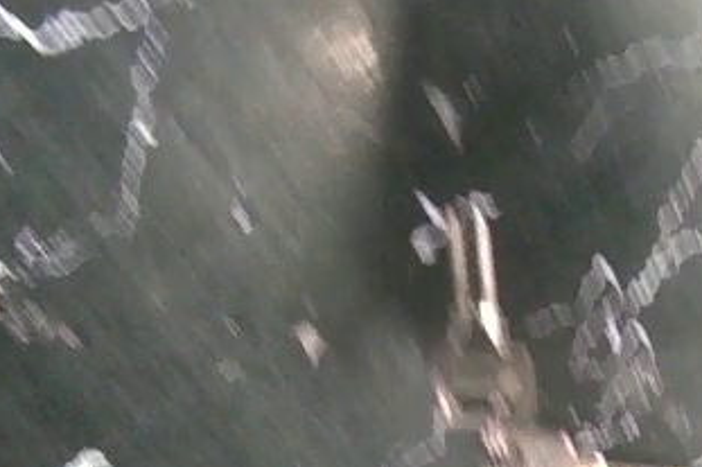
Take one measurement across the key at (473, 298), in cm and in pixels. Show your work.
Real size ≈ 4.1 cm
Edge pixels: (460, 206), (491, 421)
Size in the image = sqrt((491 - 460)^2 + (421 - 206)^2) = 217 px
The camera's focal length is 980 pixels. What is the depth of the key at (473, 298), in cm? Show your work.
Distance = focal length * real size / size in the image = 980 * 4.1 / 217 = 18.5 cm
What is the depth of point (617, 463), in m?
0.184
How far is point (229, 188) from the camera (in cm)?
16.8
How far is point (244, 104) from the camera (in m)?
0.161
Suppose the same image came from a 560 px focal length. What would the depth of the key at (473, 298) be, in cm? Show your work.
Distance = focal length * real size / size in the image = 560 * 4.1 / 217 = 10.6 cm
